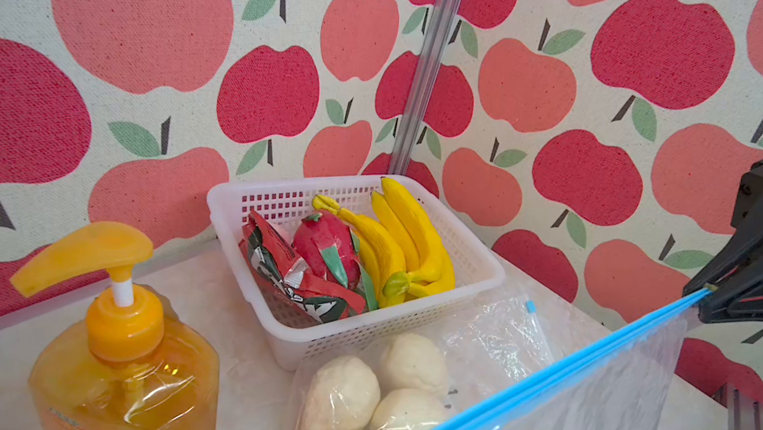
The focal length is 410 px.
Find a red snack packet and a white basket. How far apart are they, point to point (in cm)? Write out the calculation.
Red snack packet: at (327, 301), depth ≈ 40.9 cm
White basket: at (282, 199), depth ≈ 59.1 cm
Offset across the image ≈ 14.8 cm
Depth offset = 59.1 - 40.9 = 18.2 cm
Total distance = √(offset across the image² + depth offset²) = √(14.8² + 18.2²) = 23.5 cm
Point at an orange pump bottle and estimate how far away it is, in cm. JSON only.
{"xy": [124, 380], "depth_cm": 21.6}
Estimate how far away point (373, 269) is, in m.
0.611
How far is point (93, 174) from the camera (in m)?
0.460
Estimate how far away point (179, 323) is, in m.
0.256
